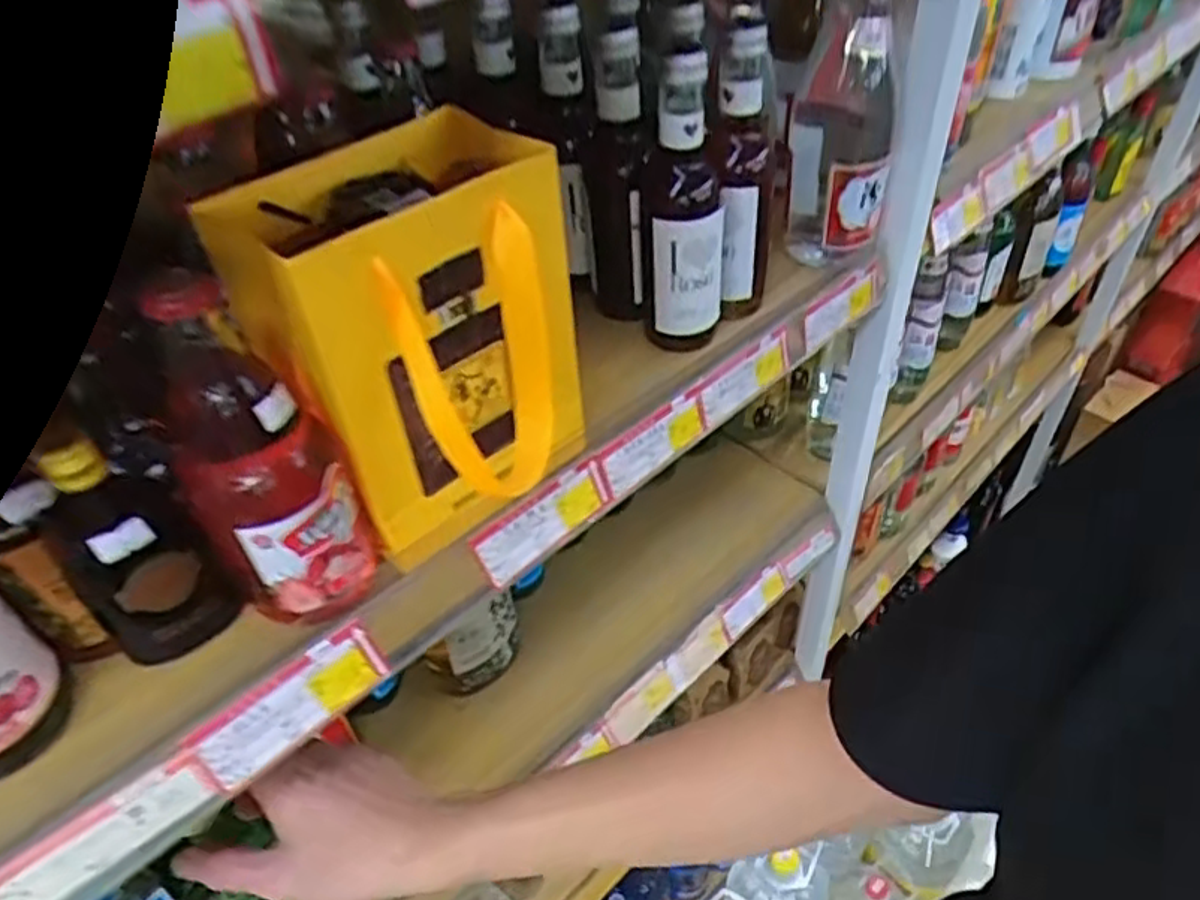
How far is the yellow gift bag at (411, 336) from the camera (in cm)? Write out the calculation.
Endpoints: (331, 150), (493, 513)
Real span ≈ 19.8 cm
Apparent span = √((493 − 331)² + (513 − 150)²) = 398 px
Focal length ≈ 870 px
Depth = focal length × real span ÷ apparent span = 870 × 19.8 ÷ 398 = 43.3 cm
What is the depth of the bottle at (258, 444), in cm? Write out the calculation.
Endpoints: (156, 277), (343, 611)
Real span ≈ 17.2 cm
Apparent span = √((343 − 156)² + (611 − 277)²) = 383 px
Depth = focal length × real span ÷ apparent span = 870 × 17.2 ÷ 383 = 39.1 cm
